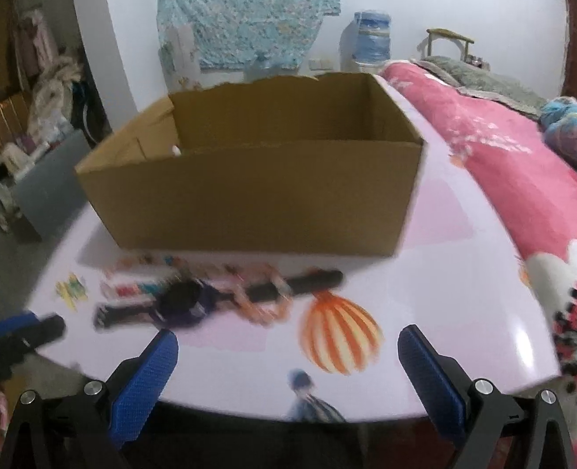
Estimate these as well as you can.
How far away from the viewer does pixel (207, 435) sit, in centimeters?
14.3 cm
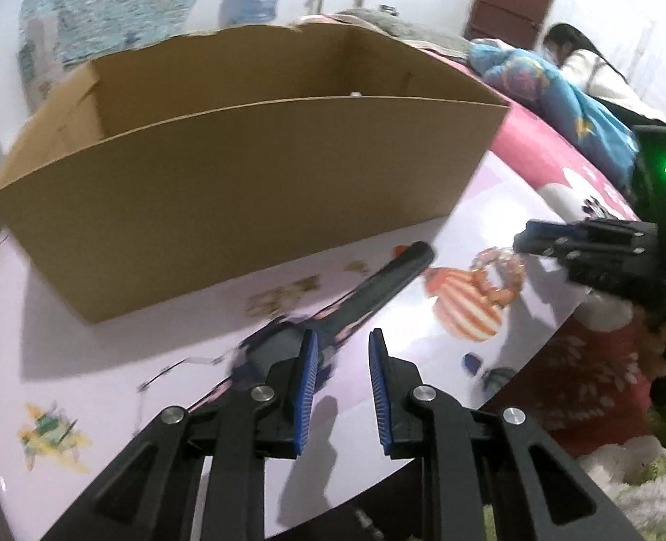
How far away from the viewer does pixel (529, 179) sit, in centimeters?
28.7 cm
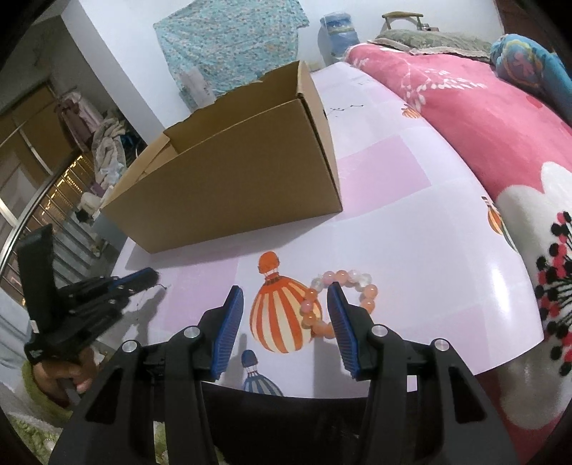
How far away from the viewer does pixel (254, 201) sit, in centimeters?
19.5 cm
